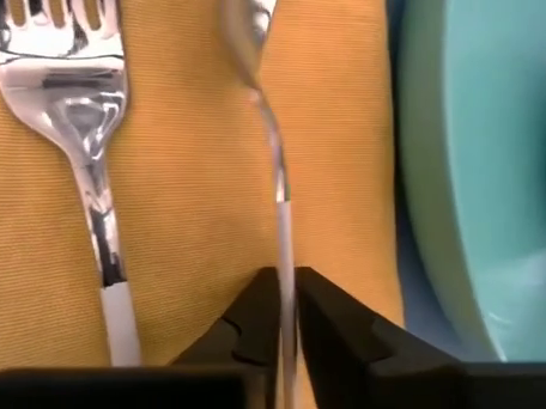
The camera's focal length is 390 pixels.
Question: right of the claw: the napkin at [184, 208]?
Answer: nope

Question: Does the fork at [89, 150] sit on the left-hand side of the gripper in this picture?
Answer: yep

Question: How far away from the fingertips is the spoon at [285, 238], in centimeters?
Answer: The gap is 1.2 centimeters.

